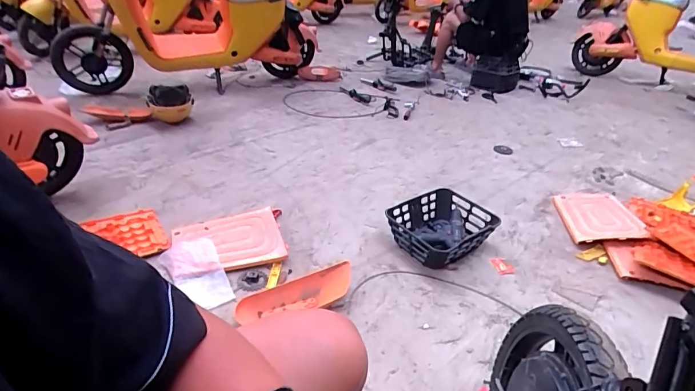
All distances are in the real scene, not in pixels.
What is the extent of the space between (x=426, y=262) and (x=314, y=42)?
1.656 meters

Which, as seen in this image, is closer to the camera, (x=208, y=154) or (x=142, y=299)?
(x=142, y=299)

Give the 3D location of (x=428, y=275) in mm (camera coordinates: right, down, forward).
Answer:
(261, 257, 1339)

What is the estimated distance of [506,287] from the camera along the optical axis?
52.45 inches

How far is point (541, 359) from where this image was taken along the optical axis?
28.70 inches

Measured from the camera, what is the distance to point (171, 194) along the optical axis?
1621mm

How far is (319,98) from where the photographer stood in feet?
8.054

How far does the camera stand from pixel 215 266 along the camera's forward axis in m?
1.245

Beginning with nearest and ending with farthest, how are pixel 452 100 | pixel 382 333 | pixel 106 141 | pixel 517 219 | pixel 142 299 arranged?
pixel 142 299 < pixel 382 333 < pixel 517 219 < pixel 106 141 < pixel 452 100

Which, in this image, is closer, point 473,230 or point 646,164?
point 473,230

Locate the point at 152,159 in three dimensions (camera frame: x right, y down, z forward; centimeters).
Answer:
(-82.7, -15.4, 176.4)

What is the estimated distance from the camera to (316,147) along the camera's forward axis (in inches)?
80.03

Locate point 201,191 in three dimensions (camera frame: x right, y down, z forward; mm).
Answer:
(-577, -17, 1642)

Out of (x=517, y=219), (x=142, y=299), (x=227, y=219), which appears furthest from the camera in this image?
(x=517, y=219)

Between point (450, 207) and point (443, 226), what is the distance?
0.074 metres

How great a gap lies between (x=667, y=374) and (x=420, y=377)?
0.723m

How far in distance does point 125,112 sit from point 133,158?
44.0 cm

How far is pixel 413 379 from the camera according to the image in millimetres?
1017

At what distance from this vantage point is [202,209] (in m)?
1.553

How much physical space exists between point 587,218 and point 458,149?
70.3 centimetres

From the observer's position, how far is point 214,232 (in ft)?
4.458

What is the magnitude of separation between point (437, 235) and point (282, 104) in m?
1.338

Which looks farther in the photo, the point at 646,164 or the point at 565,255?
the point at 646,164
